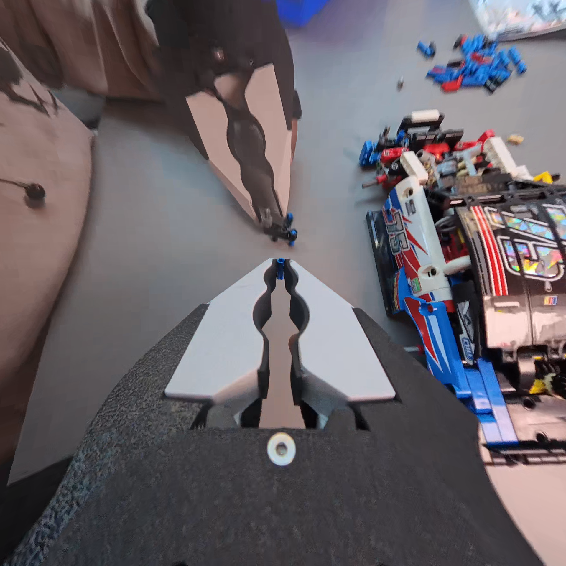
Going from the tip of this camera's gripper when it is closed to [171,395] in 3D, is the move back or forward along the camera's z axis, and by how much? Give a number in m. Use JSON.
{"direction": "back", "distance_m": 0.089}

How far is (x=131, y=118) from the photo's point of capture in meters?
0.28

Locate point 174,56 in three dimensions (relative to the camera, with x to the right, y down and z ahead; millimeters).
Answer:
(-73, -153, 160)

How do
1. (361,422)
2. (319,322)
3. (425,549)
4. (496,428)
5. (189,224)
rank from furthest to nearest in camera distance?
(189,224) → (496,428) → (319,322) → (361,422) → (425,549)

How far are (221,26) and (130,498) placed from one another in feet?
0.77

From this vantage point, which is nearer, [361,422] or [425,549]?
[425,549]

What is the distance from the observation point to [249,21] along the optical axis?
153 mm

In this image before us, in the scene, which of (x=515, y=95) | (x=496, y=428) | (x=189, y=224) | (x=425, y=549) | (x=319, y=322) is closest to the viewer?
(x=425, y=549)

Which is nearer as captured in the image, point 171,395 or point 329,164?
point 171,395

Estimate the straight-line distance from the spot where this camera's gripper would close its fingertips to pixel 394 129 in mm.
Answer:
218

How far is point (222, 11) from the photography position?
5.95 inches

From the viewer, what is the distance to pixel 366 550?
0.04 m

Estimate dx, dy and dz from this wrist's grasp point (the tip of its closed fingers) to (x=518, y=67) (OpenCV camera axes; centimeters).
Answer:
(26.9, -23.2, 11.9)

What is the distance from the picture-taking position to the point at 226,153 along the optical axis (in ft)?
0.61

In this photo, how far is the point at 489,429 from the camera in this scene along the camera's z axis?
0.415 ft

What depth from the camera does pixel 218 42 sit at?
15.7 centimetres

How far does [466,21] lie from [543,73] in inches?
4.67

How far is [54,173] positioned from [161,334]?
18.1 centimetres

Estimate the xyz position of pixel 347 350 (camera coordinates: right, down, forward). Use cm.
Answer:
(2.1, 2.2, 7.6)

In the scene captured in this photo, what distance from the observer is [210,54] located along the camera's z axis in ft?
0.52

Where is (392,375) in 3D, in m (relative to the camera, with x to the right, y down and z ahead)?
(0.032, 0.027, 0.069)

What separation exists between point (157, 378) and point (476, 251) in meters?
0.17

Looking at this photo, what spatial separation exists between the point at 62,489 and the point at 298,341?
0.06 metres

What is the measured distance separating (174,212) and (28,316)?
143mm

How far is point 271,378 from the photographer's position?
0.18m

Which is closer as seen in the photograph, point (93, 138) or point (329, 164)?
point (329, 164)

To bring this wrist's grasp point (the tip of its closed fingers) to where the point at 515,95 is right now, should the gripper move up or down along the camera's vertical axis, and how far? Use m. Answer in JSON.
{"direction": "up", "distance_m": 0.192}
